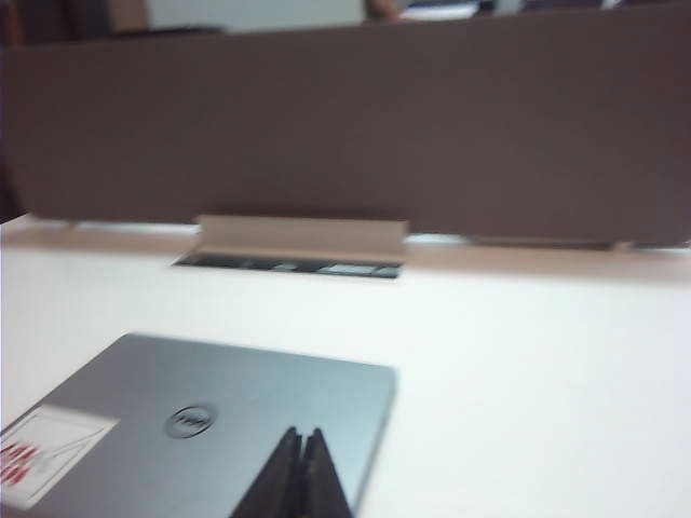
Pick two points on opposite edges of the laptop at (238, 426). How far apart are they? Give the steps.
Actual span ≈ 33.2 cm
Edge pixels: (11, 426), (383, 426)
Span in pixels = 383 − 11 = 372 px
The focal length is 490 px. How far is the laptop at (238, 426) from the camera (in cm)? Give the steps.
Depth = focal length × actual span ÷ span in pixels = 490 × 33.2 ÷ 372 = 43.7 cm
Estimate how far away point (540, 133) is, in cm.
69.2
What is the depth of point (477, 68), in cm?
66.9
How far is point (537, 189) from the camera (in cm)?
73.1
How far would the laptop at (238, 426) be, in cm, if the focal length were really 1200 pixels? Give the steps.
Depth = focal length × actual span ÷ span in pixels = 1200 × 33.2 ÷ 372 = 107.1 cm
